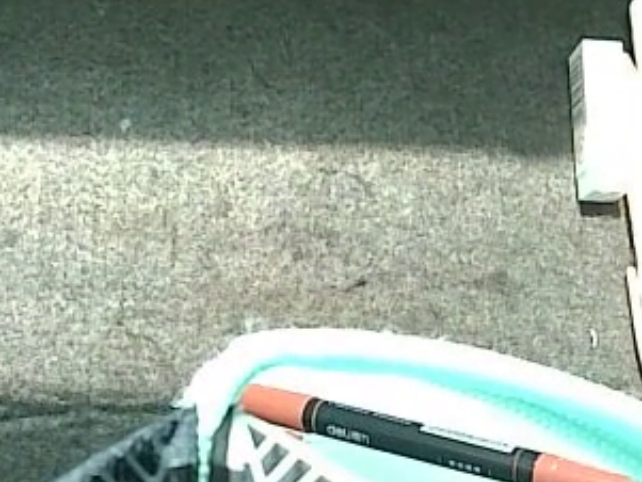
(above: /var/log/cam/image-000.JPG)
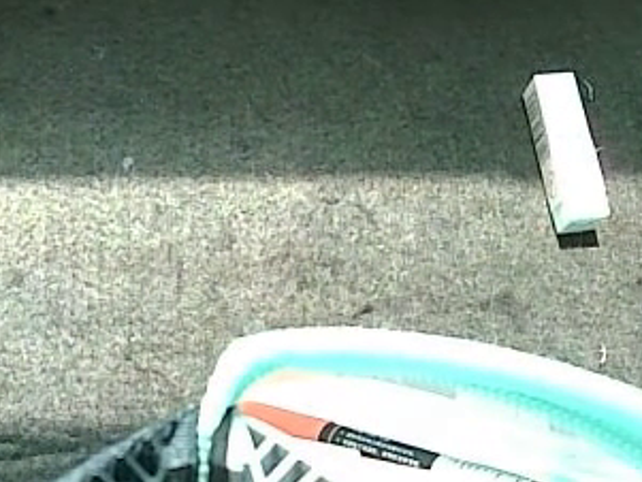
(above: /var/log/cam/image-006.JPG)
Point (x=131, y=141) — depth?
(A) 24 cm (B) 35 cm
B

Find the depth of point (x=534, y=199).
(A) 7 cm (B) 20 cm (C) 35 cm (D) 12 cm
C

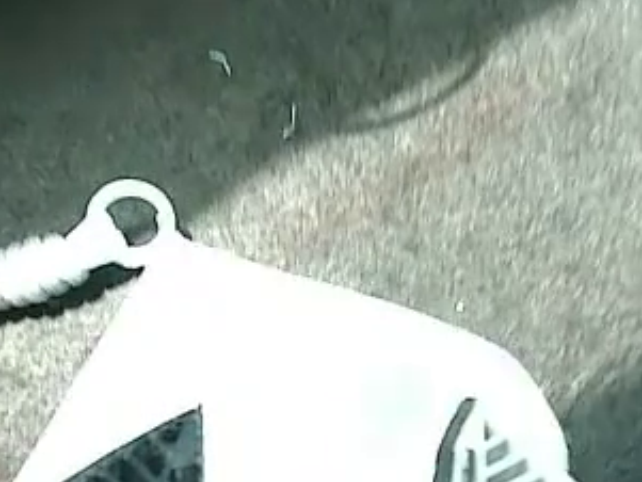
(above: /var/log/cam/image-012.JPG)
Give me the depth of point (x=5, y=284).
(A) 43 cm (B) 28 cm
B

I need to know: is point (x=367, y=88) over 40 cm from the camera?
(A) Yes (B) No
B

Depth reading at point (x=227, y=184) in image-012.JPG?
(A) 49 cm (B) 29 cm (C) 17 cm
B

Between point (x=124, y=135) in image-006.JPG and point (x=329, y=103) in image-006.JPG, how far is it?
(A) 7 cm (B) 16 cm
A

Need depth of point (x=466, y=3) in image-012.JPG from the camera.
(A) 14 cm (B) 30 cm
B

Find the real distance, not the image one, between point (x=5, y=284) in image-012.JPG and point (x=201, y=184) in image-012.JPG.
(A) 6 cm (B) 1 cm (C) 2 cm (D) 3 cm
A

